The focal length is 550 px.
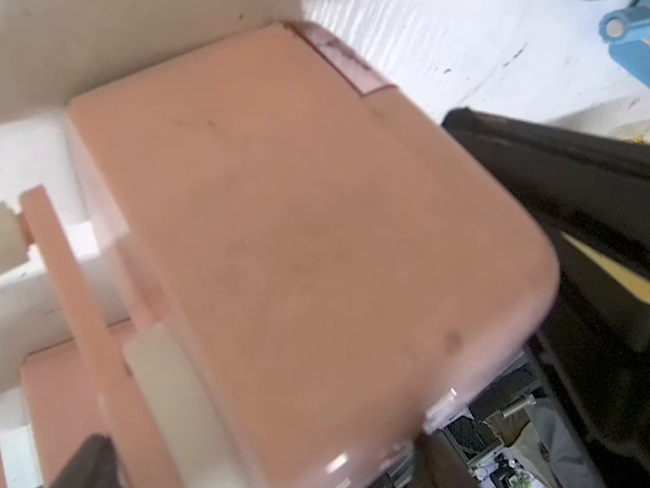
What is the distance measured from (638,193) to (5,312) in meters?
0.150

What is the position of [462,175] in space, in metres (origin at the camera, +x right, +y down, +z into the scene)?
(0.024, -0.012, 0.102)

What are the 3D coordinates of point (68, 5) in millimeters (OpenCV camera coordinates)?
(-46, -39, 88)

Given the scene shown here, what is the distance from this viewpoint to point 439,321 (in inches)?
3.54

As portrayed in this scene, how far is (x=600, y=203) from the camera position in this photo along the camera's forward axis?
4.41 inches

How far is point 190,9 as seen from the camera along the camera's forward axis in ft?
0.339

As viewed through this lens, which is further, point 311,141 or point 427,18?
point 427,18

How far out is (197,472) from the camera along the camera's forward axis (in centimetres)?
8.1

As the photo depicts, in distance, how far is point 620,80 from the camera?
0.884 ft

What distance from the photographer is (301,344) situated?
0.085 m

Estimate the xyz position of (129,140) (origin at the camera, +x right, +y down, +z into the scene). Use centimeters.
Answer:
(-3.6, -1.8, 9.6)

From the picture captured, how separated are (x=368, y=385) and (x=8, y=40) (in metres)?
0.080

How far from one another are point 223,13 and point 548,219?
0.257 ft

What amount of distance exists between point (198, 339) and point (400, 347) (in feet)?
0.099

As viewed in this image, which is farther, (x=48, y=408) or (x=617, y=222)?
(x=48, y=408)

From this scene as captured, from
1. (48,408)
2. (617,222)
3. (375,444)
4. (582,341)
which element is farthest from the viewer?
(48,408)

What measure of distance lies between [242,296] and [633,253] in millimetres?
74

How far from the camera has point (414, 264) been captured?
93mm

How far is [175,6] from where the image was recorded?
101 millimetres

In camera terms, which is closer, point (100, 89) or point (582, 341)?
point (100, 89)

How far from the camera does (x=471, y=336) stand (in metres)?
0.090

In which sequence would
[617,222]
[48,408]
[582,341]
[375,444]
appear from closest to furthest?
[375,444] < [617,222] < [582,341] < [48,408]

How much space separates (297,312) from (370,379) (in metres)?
0.014
